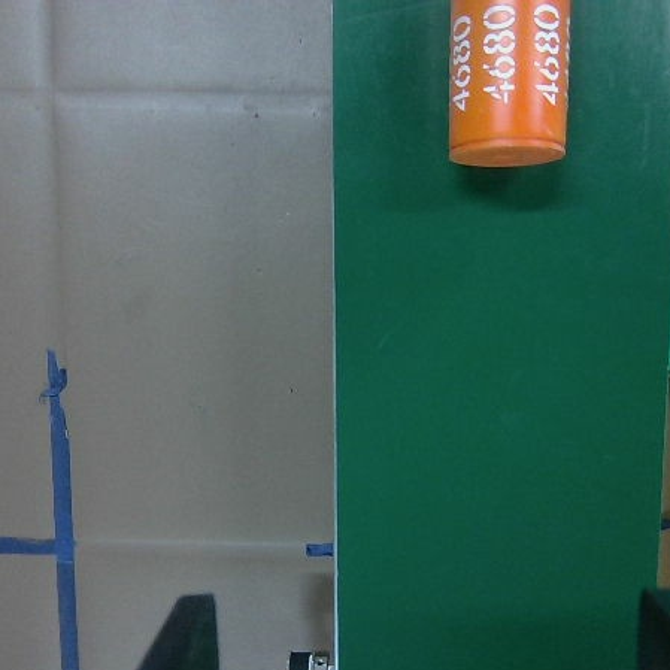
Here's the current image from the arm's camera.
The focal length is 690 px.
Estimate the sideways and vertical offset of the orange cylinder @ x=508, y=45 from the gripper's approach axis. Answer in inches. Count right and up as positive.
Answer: (1.5, 6.3)
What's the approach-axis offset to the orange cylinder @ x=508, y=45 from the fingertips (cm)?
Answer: 11.4
